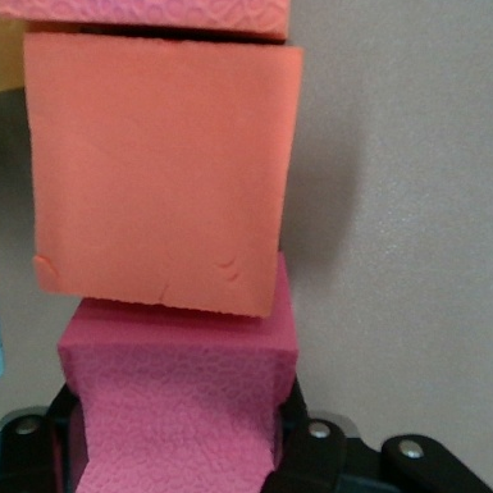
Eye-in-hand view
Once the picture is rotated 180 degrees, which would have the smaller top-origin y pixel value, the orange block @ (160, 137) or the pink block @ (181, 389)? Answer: the pink block
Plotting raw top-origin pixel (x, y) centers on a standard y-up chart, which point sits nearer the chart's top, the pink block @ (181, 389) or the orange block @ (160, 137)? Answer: the pink block
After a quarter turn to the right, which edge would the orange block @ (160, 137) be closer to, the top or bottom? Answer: top
